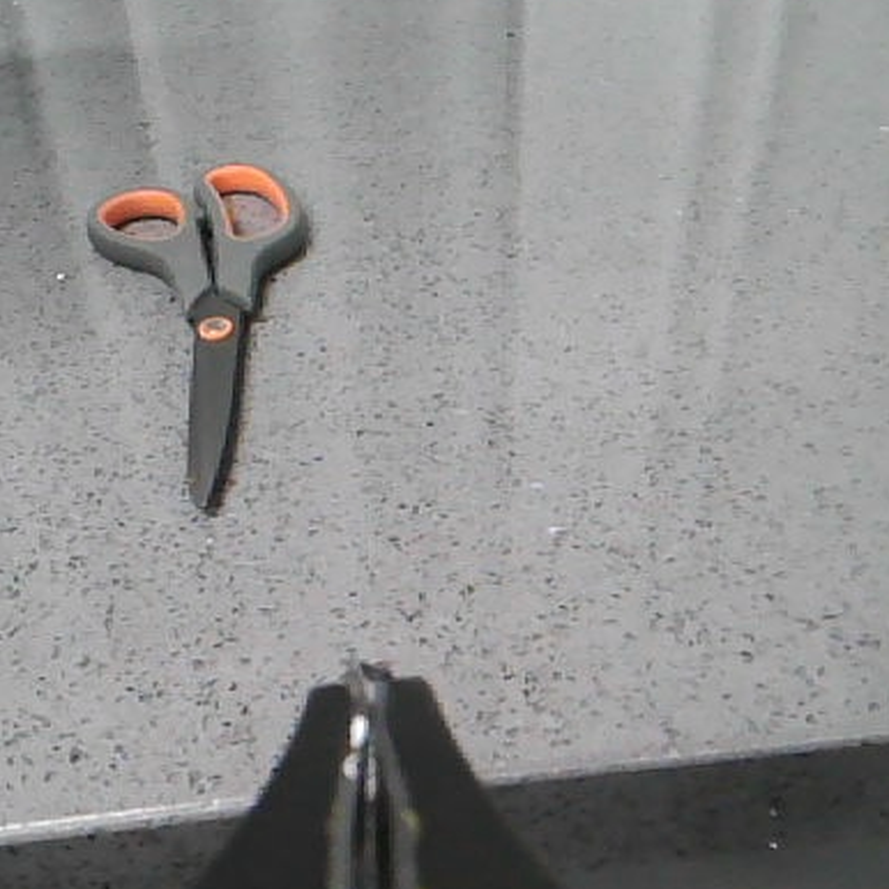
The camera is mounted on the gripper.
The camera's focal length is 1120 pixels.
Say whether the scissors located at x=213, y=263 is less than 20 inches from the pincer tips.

Yes.

